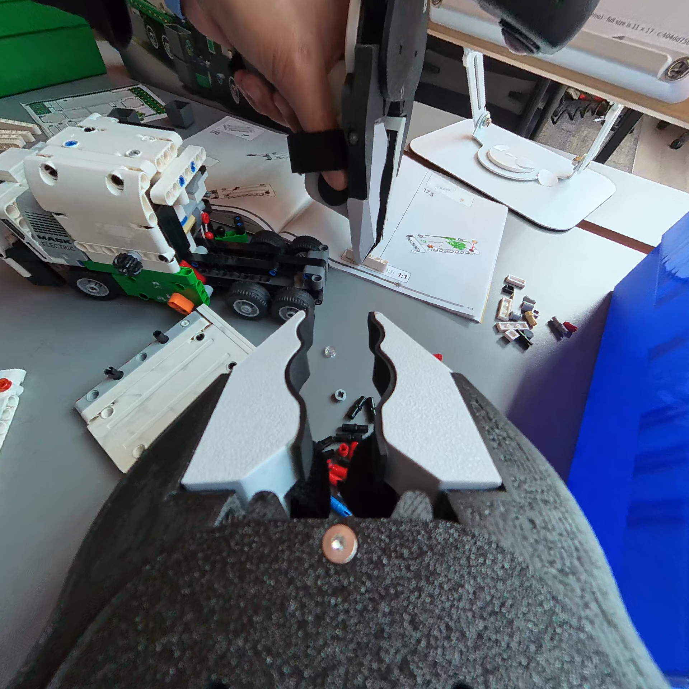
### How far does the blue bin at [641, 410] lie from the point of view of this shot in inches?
5.6

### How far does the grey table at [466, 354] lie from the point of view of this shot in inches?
8.5

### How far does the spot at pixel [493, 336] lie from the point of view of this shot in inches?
8.9

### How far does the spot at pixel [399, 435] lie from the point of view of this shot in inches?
2.9

